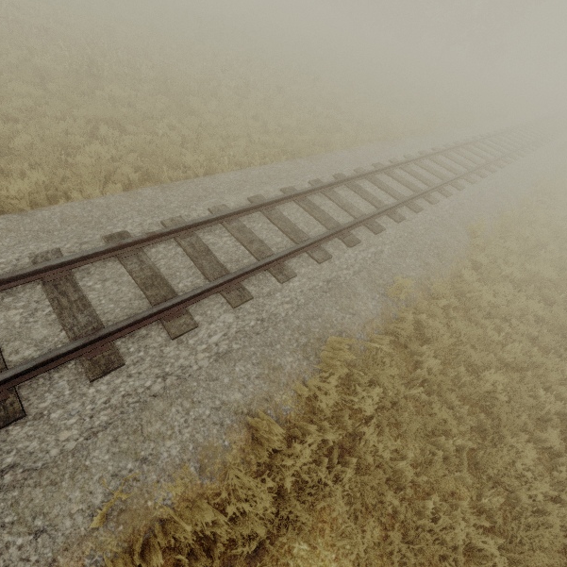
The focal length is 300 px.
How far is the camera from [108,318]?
174 inches

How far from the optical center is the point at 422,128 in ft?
48.4

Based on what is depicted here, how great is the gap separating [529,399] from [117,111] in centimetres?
1269

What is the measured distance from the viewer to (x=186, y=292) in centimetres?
475

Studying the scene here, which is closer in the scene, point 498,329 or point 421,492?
point 421,492

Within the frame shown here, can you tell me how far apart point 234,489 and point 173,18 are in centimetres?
2655

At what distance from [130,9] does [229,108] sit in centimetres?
1411

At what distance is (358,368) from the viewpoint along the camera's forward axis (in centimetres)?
521

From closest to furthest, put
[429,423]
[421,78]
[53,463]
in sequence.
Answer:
1. [53,463]
2. [429,423]
3. [421,78]

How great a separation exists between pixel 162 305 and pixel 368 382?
3677mm

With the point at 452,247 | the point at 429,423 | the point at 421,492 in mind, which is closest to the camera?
the point at 421,492

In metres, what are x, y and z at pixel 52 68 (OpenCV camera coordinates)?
(-7.46, -6.95, 9.62)

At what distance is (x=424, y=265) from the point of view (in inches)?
293

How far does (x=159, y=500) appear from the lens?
344 cm

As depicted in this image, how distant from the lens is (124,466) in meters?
3.46

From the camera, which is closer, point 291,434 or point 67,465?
point 67,465

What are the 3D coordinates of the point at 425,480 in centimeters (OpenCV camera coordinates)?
(201, 278, 432)

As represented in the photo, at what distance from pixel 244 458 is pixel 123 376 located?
193cm

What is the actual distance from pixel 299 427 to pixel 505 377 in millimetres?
4079

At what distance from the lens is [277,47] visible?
20540 mm

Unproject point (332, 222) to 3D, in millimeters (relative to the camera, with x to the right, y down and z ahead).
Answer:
(1200, -1501, 7339)

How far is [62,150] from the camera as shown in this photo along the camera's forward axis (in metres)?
7.04

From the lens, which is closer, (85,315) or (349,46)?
(85,315)
